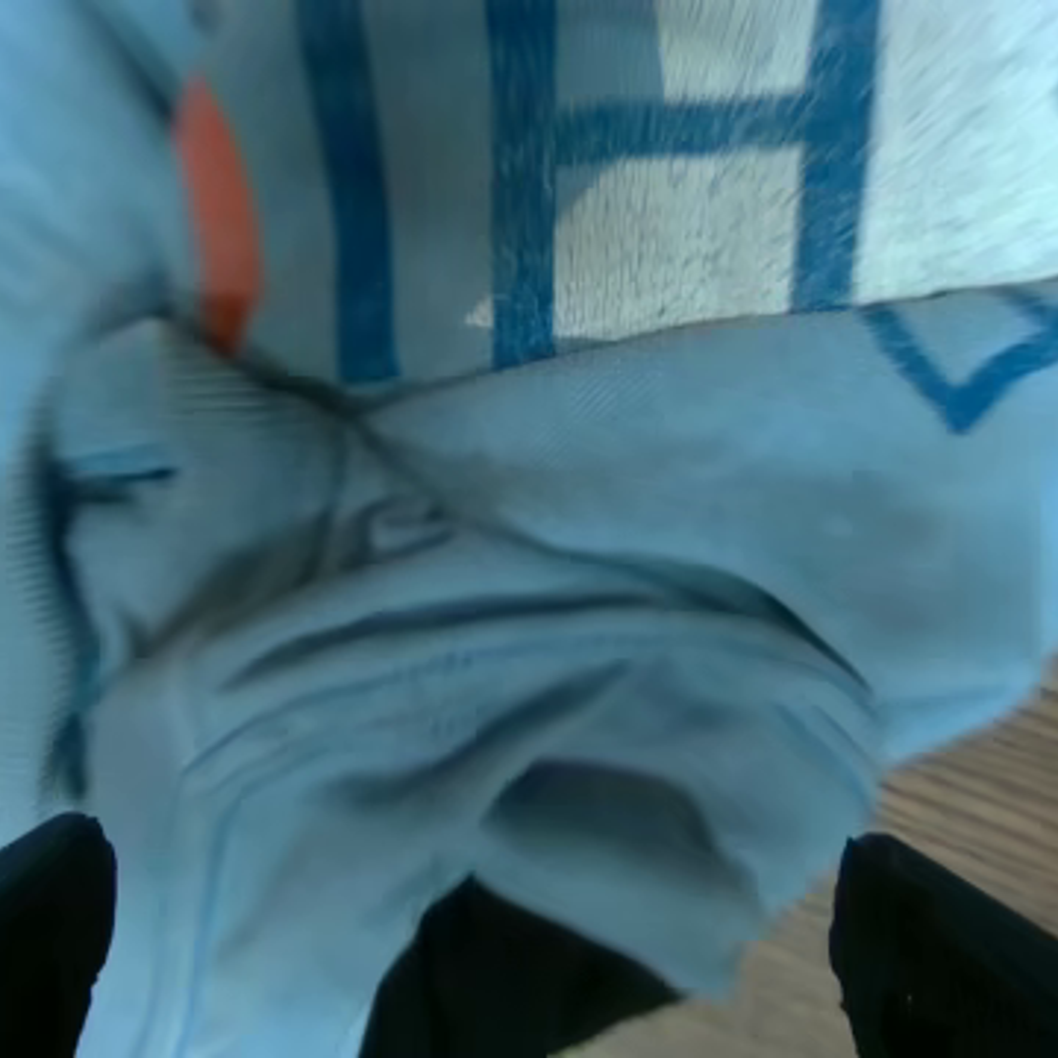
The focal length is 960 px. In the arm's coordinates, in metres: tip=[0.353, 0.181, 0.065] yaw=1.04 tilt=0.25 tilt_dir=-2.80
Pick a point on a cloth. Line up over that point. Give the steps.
Cloth: pixel (498, 401)
Spot straight below the gripper: (523, 710)
Error right in the image ≈ -0.005 m
Error up in the image ≈ 0.041 m
Image right, in the arm's axes = (cos(yaw), sin(yaw)) = (cos(1.04), sin(1.04)) = (0.506, 0.862)
Image up, in the arm's axes = (-sin(yaw), cos(yaw)) = (-0.862, 0.506)
Move = error right · image right + error up · image up = -0.005 · (0.506, 0.862) + 0.041 · (-0.862, 0.506) = (-0.038, 0.016) m
Goal = tip + move = (0.353, 0.181) + (-0.038, 0.016) = (0.315, 0.197) m
Length of the move = √((-0.038)² + 0.016²) = 0.041 m
Lined up already (within 0.02 m)? 0.041 ≥ 0.02, so no
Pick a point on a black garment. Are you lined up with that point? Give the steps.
Black garment: pixel (506, 988)
Spot straight below the gripper: (523, 710)
Error right in the image ≈ -0.005 m
Error up in the image ≈ -0.066 m
Image right, in the arm's axes = (cos(yaw), sin(yaw)) = (cos(1.04), sin(1.04)) = (0.506, 0.862)
Image up, in the arm's axes = (-sin(yaw), cos(yaw)) = (-0.862, 0.506)
Move = error right · image right + error up · image up = -0.005 · (0.506, 0.862) + (-0.066) · (-0.862, 0.506) = (0.054, -0.038) m
Goal = tip + move = (0.353, 0.181) + (0.054, -0.038) = (0.407, 0.143) m
Length of the move = √(0.054² + (-0.038)²) = 0.066 m
Lined up (within 0.02 m)? 0.066 ≥ 0.02, so no
